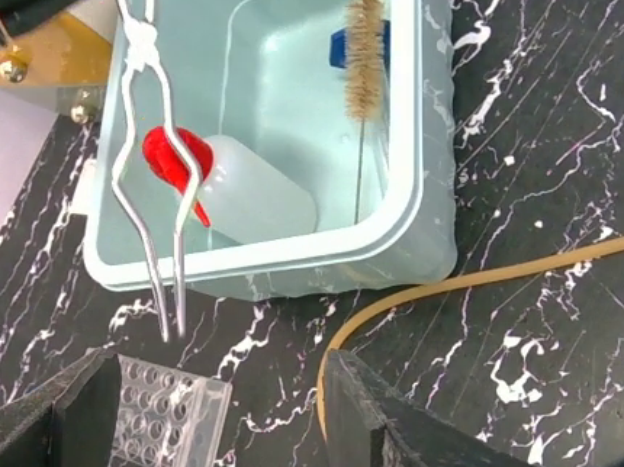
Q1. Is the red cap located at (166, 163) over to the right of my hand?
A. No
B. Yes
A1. A. No

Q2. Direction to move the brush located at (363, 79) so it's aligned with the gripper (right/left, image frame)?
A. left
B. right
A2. A. left

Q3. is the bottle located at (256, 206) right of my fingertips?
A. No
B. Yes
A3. B. Yes

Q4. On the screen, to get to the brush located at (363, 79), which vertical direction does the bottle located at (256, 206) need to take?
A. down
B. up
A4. B. up

